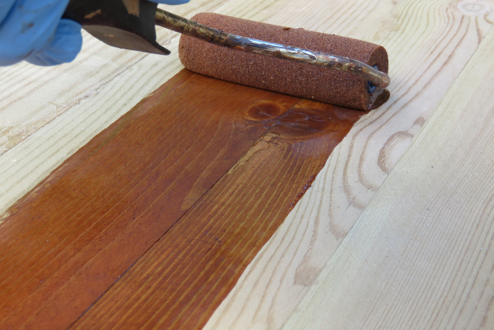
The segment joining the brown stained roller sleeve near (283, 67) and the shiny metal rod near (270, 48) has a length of 4 cm.
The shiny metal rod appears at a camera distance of 26 cm.
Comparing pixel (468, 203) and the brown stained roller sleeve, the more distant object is the brown stained roller sleeve.
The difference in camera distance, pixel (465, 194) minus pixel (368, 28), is -10 cm.
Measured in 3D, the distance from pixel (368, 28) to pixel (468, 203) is 15 cm.
